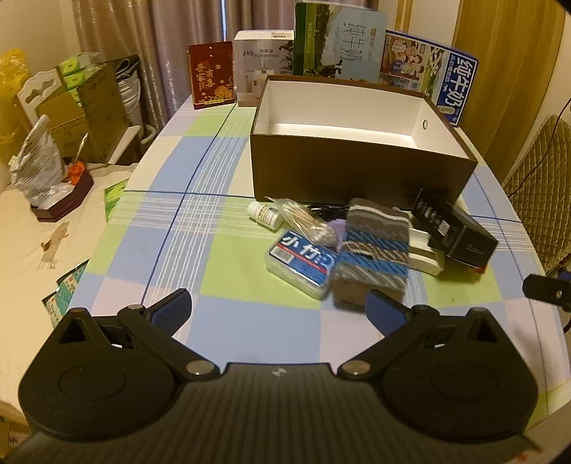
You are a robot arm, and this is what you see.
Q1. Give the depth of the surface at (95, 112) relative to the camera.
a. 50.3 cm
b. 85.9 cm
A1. b

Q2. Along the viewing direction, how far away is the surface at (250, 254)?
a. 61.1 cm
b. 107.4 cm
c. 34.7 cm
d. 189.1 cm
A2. c

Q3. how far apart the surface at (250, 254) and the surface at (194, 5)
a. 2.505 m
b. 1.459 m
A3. b

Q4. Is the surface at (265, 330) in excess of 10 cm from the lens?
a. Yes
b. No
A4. a

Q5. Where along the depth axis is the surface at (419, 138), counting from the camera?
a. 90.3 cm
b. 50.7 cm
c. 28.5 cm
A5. b

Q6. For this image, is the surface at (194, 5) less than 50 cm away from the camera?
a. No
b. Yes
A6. a

